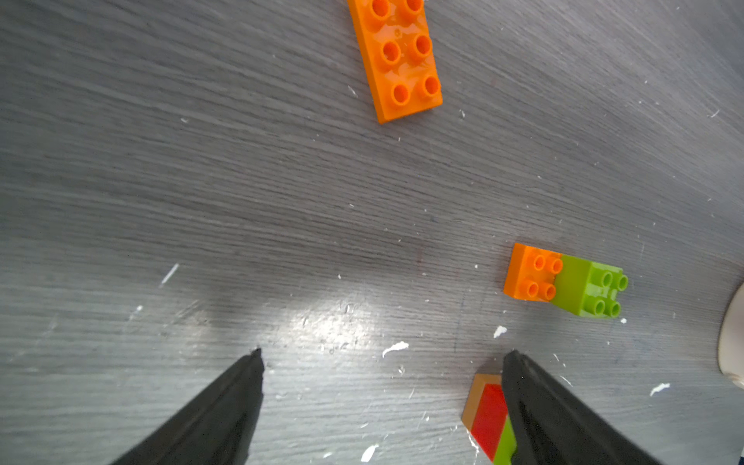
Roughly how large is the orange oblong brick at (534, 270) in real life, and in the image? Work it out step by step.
Real size ≈ 3.0 cm
Edge pixels: (527, 300), (540, 249)
Size in the image = √((540 - 527)² + (300 - 249)²) = 53 px
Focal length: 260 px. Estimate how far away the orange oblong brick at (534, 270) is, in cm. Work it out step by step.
Depth = focal length · real size / size in the image = 260 · 3.0 / 53 = 14.7 cm
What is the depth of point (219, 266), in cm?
11.0
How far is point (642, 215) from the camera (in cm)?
21.3
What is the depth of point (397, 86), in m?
0.114
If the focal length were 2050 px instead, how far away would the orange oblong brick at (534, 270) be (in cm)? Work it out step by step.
Depth = focal length · real size / size in the image = 2050 · 3.0 / 53 = 116.0 cm
